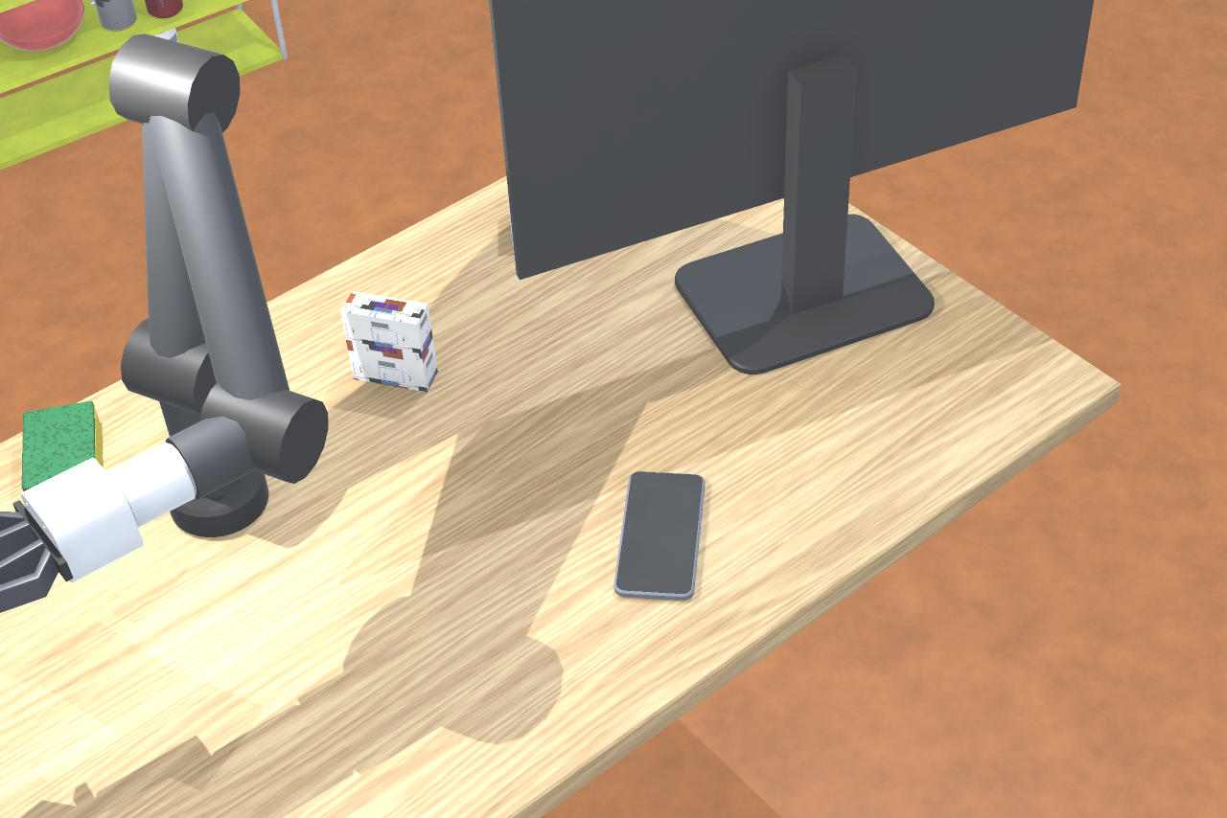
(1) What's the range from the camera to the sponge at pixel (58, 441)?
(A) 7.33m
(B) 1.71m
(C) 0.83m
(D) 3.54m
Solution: (B) 1.71m
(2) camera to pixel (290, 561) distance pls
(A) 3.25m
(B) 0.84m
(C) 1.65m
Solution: (C) 1.65m
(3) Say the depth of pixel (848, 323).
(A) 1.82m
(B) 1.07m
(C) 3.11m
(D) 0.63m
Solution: (A) 1.82m
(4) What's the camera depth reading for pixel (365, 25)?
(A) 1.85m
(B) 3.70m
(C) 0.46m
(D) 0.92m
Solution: (B) 3.70m
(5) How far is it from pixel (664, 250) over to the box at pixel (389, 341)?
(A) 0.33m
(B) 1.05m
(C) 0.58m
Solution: (A) 0.33m
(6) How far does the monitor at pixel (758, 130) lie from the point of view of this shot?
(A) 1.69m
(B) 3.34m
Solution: (A) 1.69m
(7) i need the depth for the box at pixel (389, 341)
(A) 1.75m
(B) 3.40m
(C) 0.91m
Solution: (A) 1.75m
